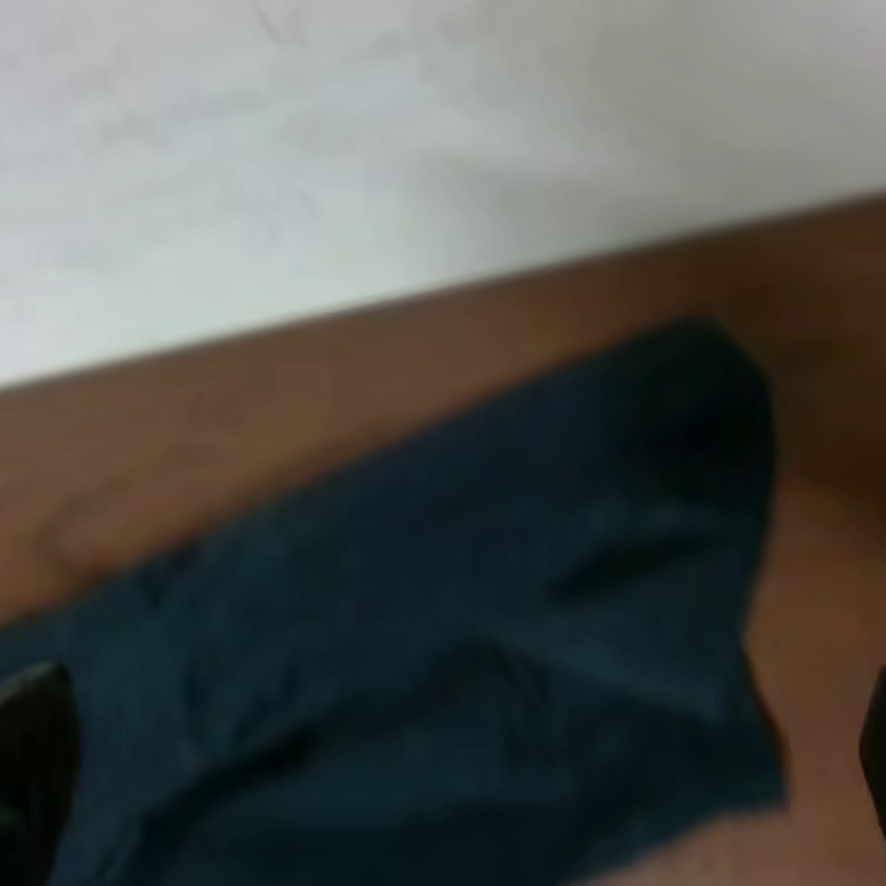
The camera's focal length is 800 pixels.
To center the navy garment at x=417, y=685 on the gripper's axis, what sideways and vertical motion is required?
In the gripper frame, pointing the fingers straight at the navy garment at x=417, y=685 calls for a shift of 2.2 cm to the left and 15.8 cm down.
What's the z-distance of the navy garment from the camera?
In camera coordinates, the navy garment has a depth of 32.9 cm.
